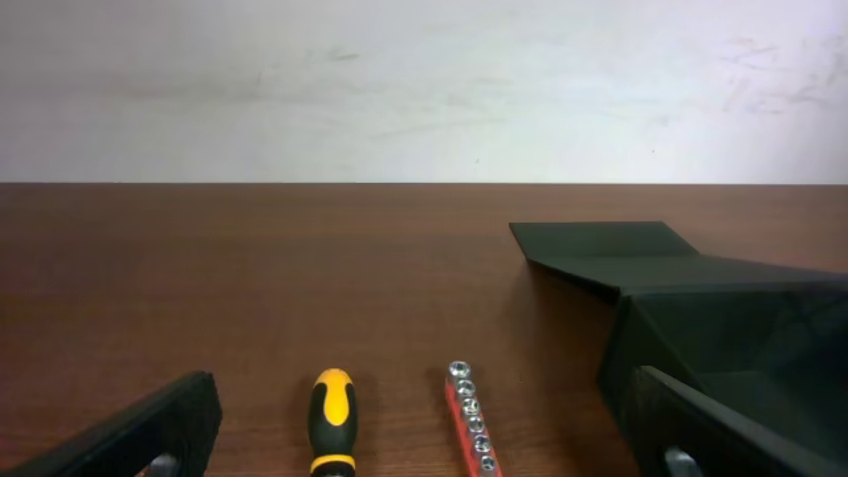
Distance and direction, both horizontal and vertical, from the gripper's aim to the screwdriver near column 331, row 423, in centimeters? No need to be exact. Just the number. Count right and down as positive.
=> (-5, +13)
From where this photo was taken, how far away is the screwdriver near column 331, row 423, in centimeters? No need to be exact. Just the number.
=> 25
